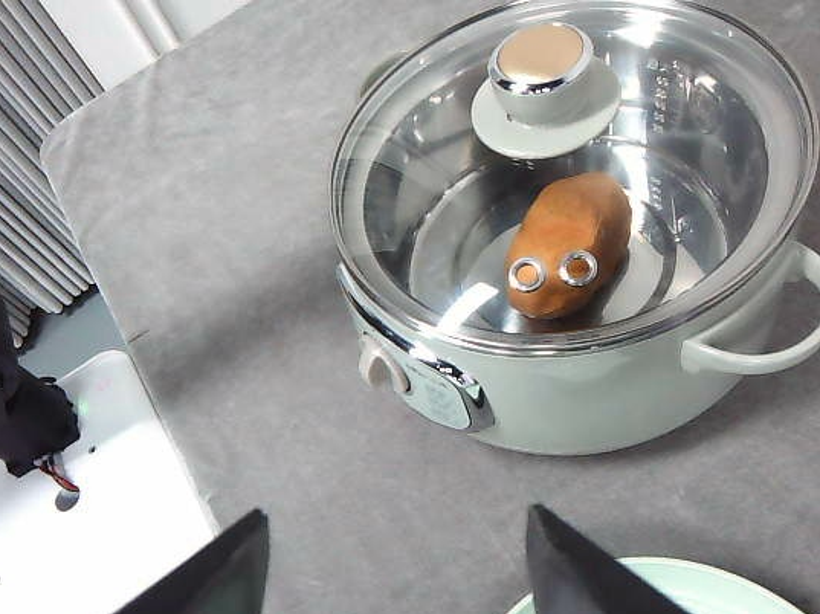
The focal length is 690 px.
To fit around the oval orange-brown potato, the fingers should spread 6 centimeters.
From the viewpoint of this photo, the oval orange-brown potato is 37 centimeters away.
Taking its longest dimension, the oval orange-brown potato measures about 9 centimeters.
